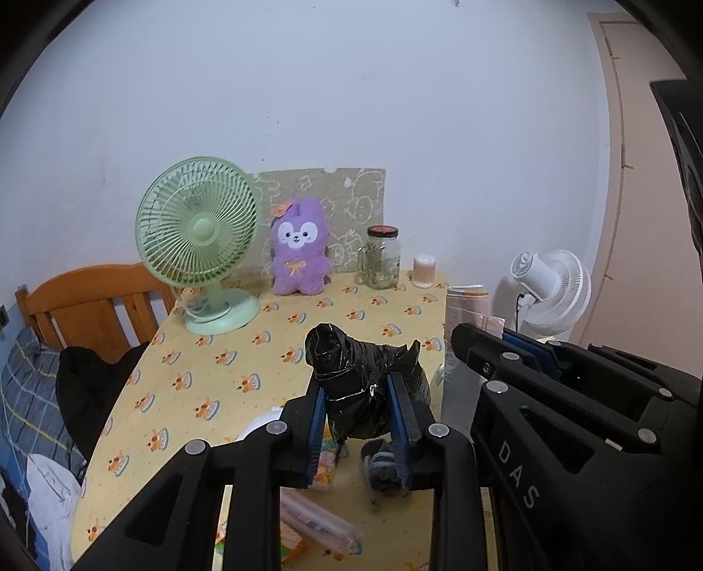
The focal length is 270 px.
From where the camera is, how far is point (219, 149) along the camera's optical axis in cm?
51.3

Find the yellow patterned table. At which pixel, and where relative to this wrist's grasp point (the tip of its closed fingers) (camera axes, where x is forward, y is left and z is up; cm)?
(246, 352), offset (30.4, 18.5, -4.2)

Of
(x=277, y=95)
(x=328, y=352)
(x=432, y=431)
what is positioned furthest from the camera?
(x=277, y=95)

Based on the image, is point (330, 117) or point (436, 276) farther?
point (436, 276)

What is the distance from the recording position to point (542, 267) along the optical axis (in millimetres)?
650

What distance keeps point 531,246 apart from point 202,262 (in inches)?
39.22

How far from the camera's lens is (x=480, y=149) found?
623 millimetres

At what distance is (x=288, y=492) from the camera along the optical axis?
209 mm

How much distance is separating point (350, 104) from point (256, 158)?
0.865 ft

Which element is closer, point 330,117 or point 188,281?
point 188,281

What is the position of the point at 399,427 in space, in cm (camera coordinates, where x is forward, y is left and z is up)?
(8.2, -1.5, -4.0)

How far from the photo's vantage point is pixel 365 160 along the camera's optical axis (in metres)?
0.60

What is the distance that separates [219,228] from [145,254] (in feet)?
0.42

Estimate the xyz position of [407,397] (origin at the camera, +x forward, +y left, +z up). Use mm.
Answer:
(97, -20, -34)

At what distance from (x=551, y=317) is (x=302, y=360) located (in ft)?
2.33

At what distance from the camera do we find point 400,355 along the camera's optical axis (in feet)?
0.43

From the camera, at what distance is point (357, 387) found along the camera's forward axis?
0.346 feet

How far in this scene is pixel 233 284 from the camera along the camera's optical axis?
2.144 feet
